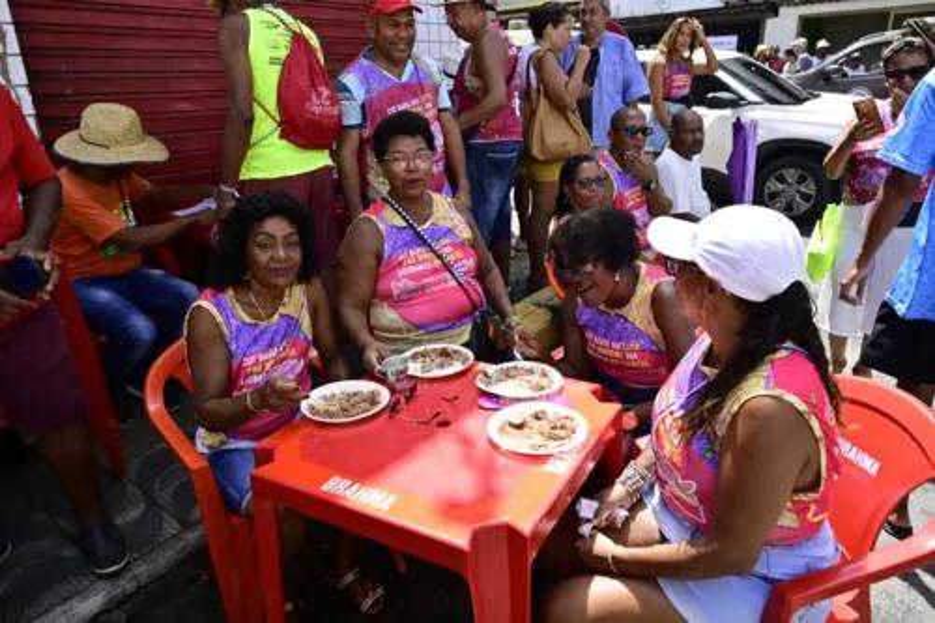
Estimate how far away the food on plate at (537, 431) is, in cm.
181.8
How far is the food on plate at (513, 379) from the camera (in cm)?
214.6
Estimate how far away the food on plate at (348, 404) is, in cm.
203.3
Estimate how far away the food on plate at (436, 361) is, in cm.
231.6
